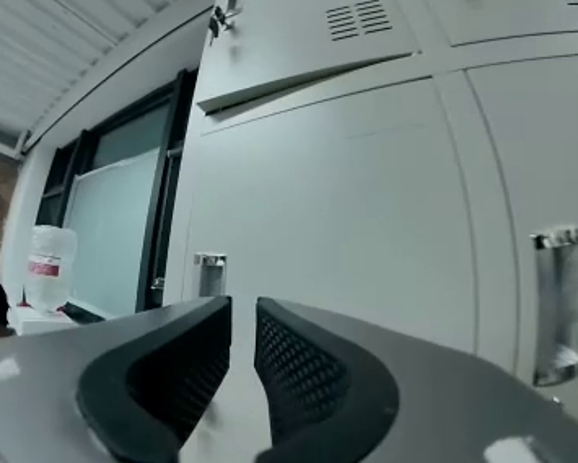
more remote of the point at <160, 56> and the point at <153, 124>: the point at <153, 124>
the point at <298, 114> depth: 9.0 inches
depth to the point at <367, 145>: 7.8 inches
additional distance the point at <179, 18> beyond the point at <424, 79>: 36.9 inches
